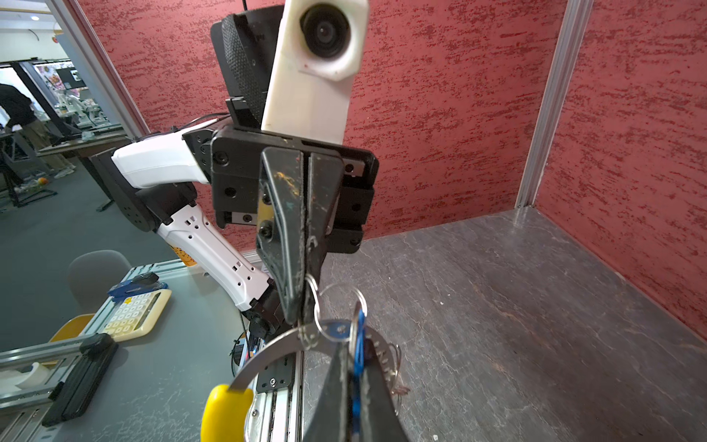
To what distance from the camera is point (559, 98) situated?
632mm

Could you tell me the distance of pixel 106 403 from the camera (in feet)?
1.620

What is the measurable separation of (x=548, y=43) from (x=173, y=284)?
115.3cm

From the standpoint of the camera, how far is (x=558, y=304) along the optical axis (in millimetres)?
519

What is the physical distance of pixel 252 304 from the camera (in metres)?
0.437

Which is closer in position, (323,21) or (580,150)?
(323,21)

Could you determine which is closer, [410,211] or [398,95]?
[398,95]

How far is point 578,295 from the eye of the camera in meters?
0.526

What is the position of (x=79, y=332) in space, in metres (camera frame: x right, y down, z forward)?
(-0.939, 0.384, 0.861)

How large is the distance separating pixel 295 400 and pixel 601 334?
0.577m

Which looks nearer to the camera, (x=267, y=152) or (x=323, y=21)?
(x=323, y=21)

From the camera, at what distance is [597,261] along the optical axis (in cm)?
58.5

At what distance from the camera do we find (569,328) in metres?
0.480

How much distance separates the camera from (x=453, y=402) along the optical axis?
0.415 m

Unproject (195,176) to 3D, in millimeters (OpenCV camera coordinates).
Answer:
(-182, -42, 293)

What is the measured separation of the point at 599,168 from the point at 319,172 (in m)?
0.750

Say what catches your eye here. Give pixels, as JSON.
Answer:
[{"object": "split ring", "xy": [314, 306]}]

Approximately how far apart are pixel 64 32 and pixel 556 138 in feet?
3.719
